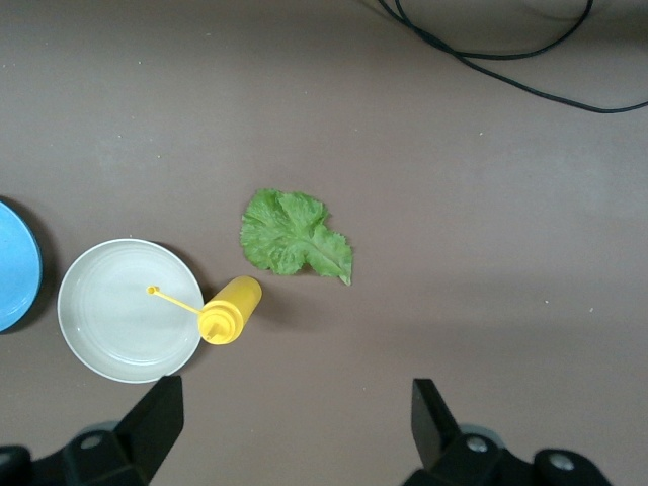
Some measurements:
Q: To come in line with the gripper, should the yellow squeeze bottle at [231, 312] be moved right or left in this photo?
A: right
Q: Should the gripper move down or up in the image to stay away from the ruffled green lettuce leaf at [293, 235]?
A: down
Q: Hey, if I nudge the gripper 580 mm forward, are the fingertips going to end up past the ruffled green lettuce leaf at [293, 235]? Write 1 for yes and 0 for no.
A: 1
Q: If the gripper wants to steer clear of the ruffled green lettuce leaf at [293, 235], which way should it move laterally?
A: right
Q: With respect to the picture, does the yellow squeeze bottle at [231, 312] head down or up to reach the ruffled green lettuce leaf at [293, 235]?
A: up
